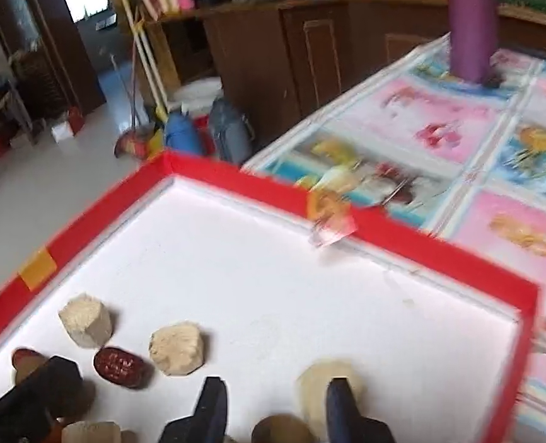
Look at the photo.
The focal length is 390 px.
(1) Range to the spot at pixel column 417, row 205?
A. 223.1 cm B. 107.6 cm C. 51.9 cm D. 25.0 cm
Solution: D.
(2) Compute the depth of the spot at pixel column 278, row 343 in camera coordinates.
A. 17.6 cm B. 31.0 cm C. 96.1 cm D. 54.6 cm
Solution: A.
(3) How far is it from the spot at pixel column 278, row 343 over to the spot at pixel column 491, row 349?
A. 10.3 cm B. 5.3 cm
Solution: A.
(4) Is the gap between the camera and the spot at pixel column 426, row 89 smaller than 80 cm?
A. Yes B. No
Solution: A.
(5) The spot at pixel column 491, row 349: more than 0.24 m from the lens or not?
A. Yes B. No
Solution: B.
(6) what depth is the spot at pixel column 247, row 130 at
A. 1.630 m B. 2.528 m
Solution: A.
